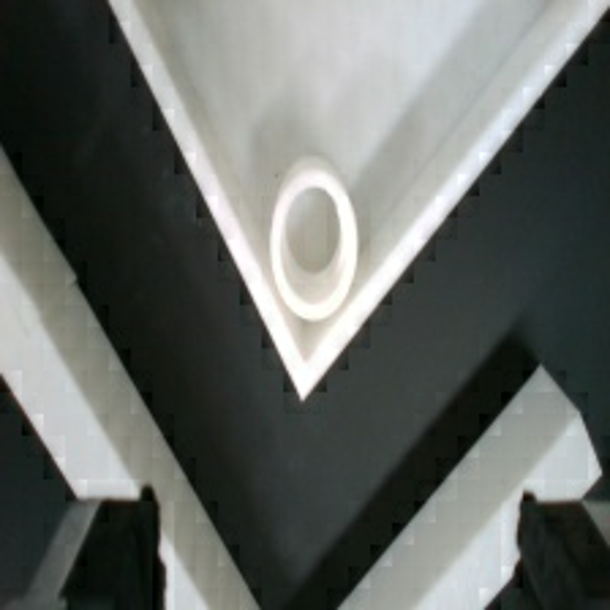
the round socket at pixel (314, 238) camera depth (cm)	18.7
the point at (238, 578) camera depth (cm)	21.1
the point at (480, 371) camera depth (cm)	20.3
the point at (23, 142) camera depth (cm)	17.7
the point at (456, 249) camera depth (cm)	19.2
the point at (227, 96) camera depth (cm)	17.6
